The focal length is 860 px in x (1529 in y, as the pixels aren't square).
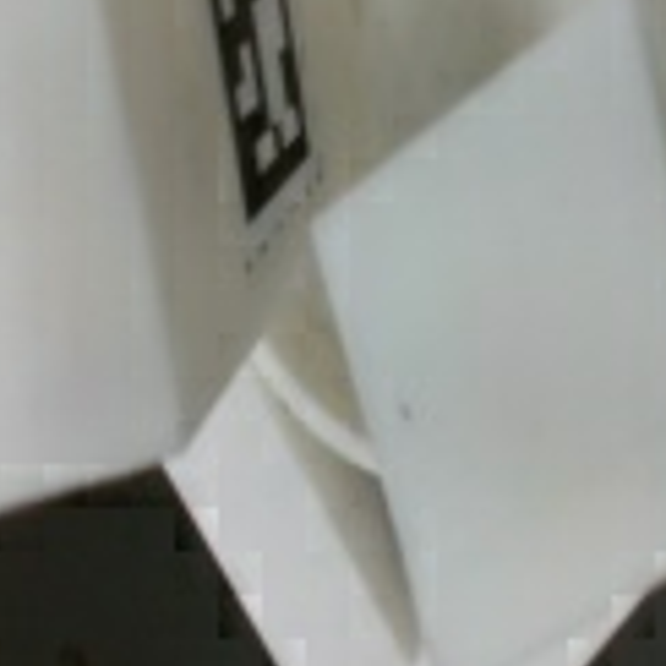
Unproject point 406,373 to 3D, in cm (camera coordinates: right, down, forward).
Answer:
(0.8, 0.3, 9.3)

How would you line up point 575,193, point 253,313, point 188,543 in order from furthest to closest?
point 188,543 > point 253,313 > point 575,193

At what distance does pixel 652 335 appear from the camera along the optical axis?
0.09m

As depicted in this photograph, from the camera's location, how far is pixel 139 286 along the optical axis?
9.6 centimetres

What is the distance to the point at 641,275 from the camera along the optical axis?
0.288 feet

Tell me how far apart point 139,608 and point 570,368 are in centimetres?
14.3

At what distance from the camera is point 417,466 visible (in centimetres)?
9.5

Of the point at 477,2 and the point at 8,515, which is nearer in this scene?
the point at 477,2

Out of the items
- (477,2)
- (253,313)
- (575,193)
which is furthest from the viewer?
(477,2)

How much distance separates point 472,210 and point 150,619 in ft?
0.47

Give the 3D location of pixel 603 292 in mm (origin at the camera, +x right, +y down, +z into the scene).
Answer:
(28, -2, 89)

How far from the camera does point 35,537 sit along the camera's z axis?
210 millimetres

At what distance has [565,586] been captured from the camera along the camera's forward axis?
95 millimetres

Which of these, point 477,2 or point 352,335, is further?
point 477,2

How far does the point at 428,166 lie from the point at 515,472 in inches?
0.85

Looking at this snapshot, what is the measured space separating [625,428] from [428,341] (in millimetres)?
22

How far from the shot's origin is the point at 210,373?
10.4cm

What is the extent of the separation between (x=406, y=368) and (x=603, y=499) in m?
0.02

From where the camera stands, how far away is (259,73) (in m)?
0.12

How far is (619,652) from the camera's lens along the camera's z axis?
0.20m

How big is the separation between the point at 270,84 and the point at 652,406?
0.06m

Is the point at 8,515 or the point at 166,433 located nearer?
the point at 166,433

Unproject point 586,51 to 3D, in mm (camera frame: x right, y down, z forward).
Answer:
(25, -16, 84)
